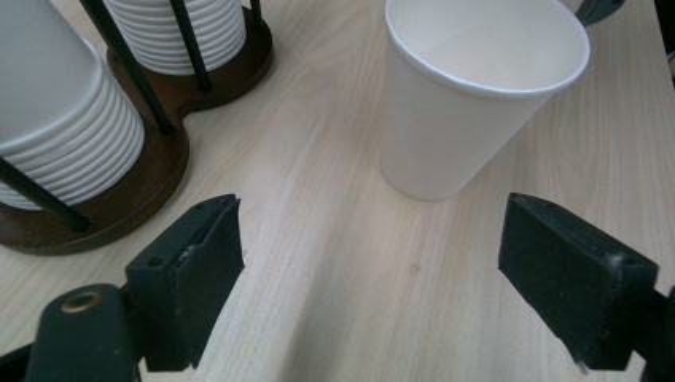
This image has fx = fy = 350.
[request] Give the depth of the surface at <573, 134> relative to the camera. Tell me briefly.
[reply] Somewhere near 22.5 centimetres.
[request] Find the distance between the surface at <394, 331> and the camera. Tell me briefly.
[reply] Close to 15.6 centimetres.
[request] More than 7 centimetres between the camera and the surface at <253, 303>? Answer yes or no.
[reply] yes
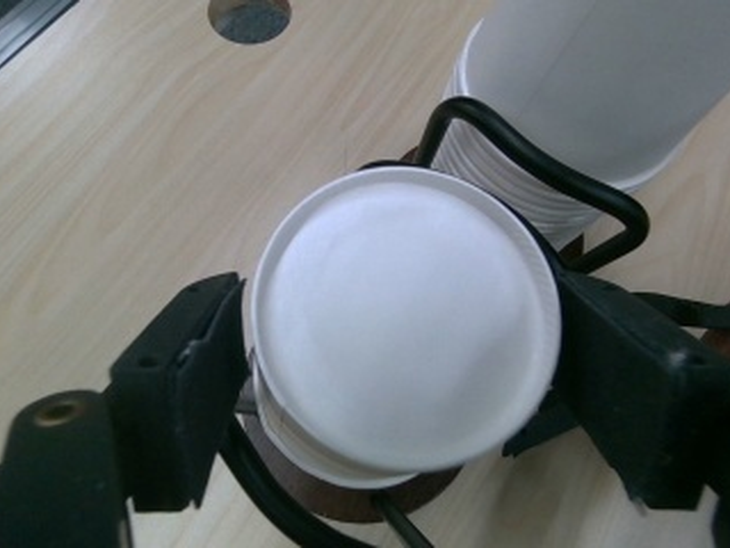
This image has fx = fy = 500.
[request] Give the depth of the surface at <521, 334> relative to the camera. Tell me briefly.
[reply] Somewhere near 8.1 centimetres.
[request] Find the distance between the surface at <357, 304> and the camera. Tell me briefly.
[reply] Close to 8.1 centimetres.
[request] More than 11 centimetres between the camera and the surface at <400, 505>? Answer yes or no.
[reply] yes
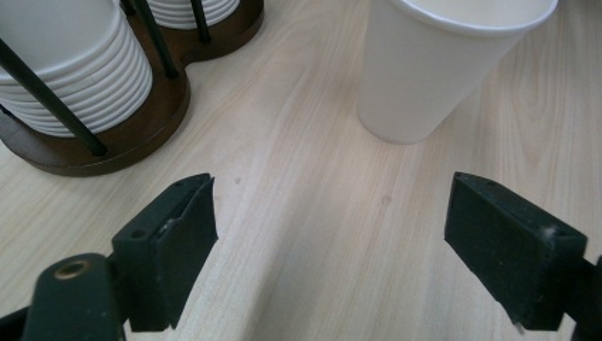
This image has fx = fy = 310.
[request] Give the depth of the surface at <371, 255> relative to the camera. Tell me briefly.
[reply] Somewhere near 15.9 centimetres.
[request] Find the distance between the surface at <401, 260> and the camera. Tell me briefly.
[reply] Close to 15.8 centimetres.
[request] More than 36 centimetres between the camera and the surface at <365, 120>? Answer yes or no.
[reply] no
